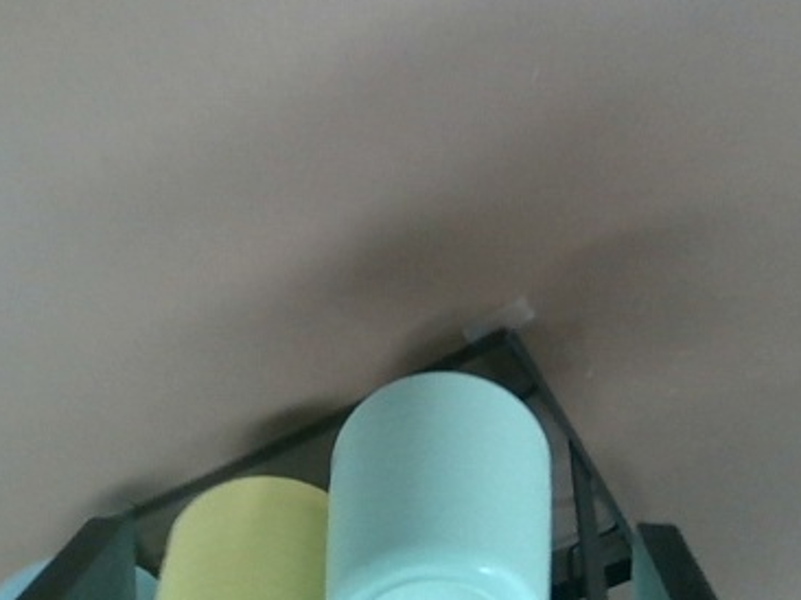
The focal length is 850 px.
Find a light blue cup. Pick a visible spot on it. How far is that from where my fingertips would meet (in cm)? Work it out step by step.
Where the fingertips would meet: pixel (391, 541), depth ≈ 16.4 cm
Light blue cup: pixel (438, 465), depth ≈ 22.5 cm
Forward = object depth - fingertip depth = 22.5 - 16.4 = 6.1 cm
Right of the fingertips ≈ 0.8 cm
Down from the fingertips ≈ 0.2 cm
Total distance = sqrt(forward^2 + right^2 + down^2) = sqrt(6.1^2 + 0.8^2 + 0.2^2) = 6.2 cm
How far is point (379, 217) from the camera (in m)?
0.35
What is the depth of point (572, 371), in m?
0.36
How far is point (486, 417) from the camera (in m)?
0.24
